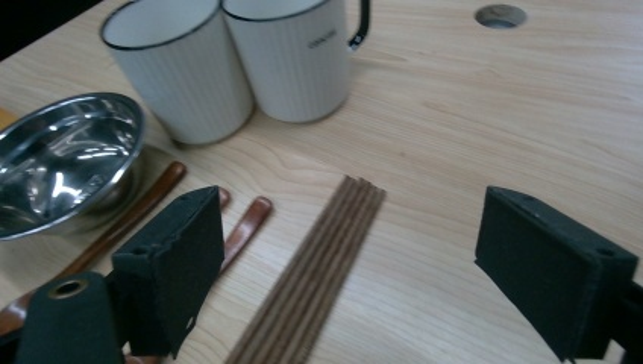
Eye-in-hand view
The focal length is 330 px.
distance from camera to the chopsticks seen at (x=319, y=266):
201 mm
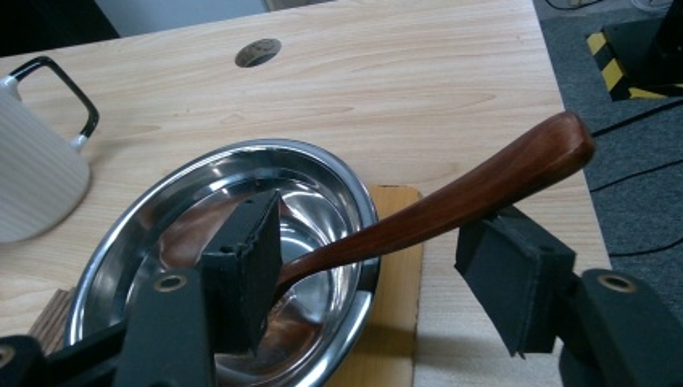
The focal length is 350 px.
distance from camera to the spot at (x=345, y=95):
272 mm
